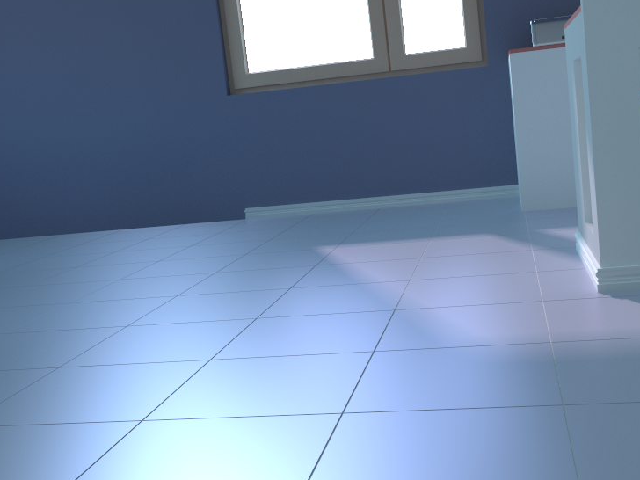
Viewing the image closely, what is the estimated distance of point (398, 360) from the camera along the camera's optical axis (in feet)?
5.48

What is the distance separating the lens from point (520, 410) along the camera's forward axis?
1.32m

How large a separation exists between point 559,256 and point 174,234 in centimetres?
232

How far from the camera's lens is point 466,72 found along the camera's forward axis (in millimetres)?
4123

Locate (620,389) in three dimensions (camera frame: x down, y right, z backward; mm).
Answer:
(264, 531, -1356)

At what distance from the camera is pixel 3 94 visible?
476 cm

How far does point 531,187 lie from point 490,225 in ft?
1.34

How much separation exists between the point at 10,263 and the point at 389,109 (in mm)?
2080

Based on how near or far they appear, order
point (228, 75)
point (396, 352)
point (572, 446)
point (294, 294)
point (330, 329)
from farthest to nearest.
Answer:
point (228, 75), point (294, 294), point (330, 329), point (396, 352), point (572, 446)

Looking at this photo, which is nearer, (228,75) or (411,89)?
(411,89)

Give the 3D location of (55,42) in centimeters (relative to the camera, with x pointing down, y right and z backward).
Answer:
(-115, -154, -463)

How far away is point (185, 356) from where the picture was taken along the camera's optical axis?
1899mm

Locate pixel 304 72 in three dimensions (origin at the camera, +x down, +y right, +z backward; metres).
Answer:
(-0.94, -0.09, -4.36)

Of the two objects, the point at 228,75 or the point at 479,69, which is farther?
the point at 228,75

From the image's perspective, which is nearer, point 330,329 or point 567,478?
point 567,478

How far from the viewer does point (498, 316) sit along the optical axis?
1.91 metres

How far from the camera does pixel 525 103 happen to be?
3.51 meters

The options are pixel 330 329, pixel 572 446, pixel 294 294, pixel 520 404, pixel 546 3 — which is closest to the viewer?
pixel 572 446

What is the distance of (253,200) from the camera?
4.52 metres

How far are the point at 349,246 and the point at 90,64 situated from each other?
7.49 feet

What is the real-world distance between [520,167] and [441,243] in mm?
792

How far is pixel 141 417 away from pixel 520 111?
99.8 inches

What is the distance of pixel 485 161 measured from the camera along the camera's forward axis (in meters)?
4.18
